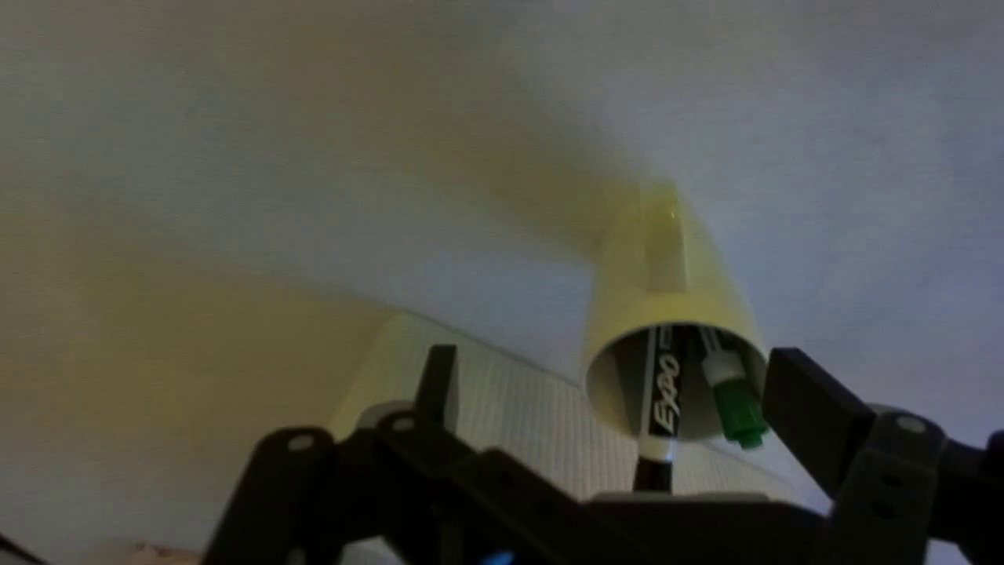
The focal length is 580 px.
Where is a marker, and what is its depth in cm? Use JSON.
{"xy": [667, 336], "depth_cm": 24.8}
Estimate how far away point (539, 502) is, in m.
0.086
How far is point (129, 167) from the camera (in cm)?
34.2
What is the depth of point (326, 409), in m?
0.478
